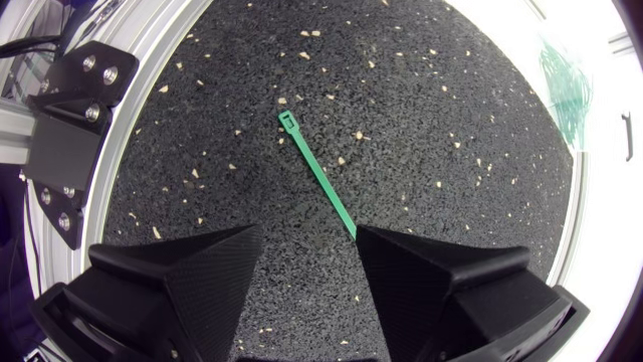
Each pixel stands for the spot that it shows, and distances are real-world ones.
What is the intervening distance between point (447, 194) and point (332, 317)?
13.3cm

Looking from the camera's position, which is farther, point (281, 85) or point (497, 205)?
point (497, 205)

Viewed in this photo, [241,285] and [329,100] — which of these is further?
[329,100]

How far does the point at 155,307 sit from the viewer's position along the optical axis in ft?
0.118

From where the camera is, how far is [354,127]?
15.3cm

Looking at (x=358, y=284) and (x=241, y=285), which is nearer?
(x=241, y=285)

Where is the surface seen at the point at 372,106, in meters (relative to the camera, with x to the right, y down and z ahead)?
(0.043, -0.046, 0.155)

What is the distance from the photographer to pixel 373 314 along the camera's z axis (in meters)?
0.152

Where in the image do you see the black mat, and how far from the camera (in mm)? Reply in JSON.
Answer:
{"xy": [422, 111], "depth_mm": 161}

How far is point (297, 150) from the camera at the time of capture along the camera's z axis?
0.149 metres

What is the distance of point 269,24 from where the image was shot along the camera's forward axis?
0.148 meters

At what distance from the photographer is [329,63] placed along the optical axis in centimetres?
15.3

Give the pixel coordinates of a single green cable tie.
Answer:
(320, 176)

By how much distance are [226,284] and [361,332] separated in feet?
0.451

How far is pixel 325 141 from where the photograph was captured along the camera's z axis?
151 millimetres

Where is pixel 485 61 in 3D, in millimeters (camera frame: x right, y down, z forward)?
(189, -117, 174)

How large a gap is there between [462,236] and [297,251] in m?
0.143

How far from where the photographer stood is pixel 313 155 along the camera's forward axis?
0.150m

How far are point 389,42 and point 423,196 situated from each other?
0.126 meters
